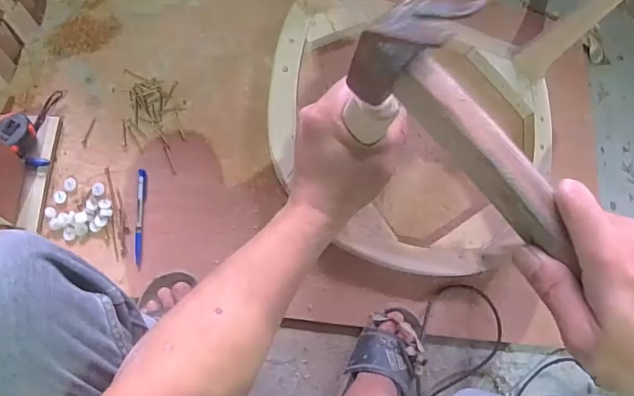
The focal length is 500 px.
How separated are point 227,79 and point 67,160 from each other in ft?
0.95

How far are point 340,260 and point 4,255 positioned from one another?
0.56 metres

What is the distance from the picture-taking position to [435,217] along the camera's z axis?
2.620ft

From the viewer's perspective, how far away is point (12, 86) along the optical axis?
2.380 feet

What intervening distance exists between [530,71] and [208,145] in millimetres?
621

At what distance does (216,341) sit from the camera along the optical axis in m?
0.31

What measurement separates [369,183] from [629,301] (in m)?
0.21

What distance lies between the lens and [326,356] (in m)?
0.73

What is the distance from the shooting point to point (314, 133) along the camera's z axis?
14.45 inches

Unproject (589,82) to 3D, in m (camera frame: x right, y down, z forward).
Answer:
(0.631, -0.291, 1.030)

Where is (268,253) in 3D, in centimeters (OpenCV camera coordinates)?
(-3.5, 4.0, 36.0)

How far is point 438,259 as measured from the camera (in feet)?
2.50

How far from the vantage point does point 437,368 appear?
0.76 meters

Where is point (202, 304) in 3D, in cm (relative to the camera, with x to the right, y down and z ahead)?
(-7.8, 7.1, 32.9)

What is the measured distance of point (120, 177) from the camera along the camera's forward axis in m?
0.73

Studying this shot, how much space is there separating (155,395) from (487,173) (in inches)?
8.95

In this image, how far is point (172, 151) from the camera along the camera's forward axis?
755 mm
